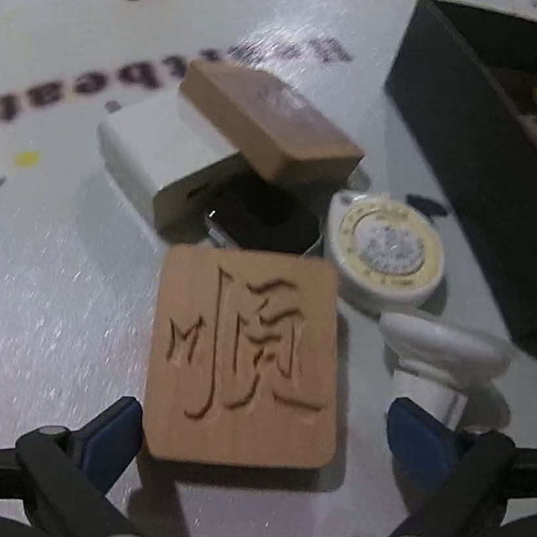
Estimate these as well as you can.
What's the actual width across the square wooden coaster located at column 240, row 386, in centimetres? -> 5.9
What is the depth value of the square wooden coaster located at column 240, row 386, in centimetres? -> 14.8
